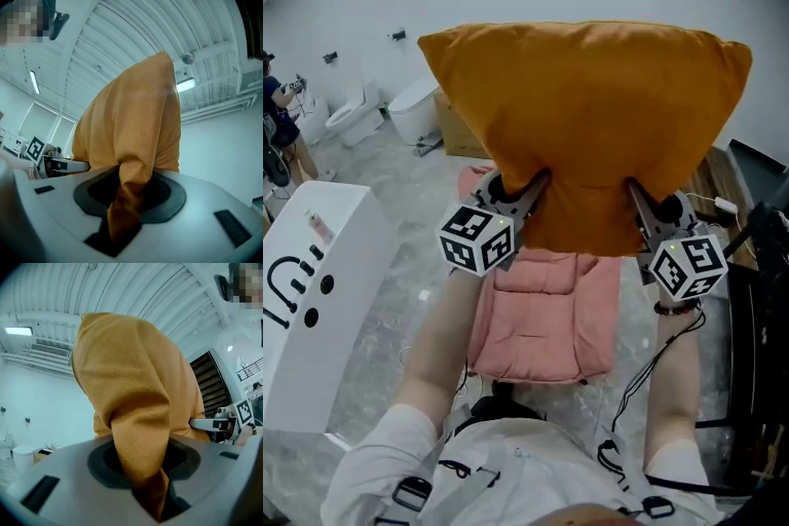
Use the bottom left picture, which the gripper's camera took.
I'd like to know which is nearer the camera: the spot at pixel (195, 372) or the spot at pixel (190, 355).
=> The spot at pixel (190, 355) is nearer the lens.
At what distance from the camera does the spot at pixel (82, 392) appear?
=> That's 2.11 m.
How far would I have to move to get from the spot at pixel (190, 355) to the spot at pixel (72, 406) in a straight line?
=> Best guess: 3.19 m.
is the camera less than 1 m away from the spot at pixel (91, 415)
Write 1 for yes and 0 for no.
=> 0
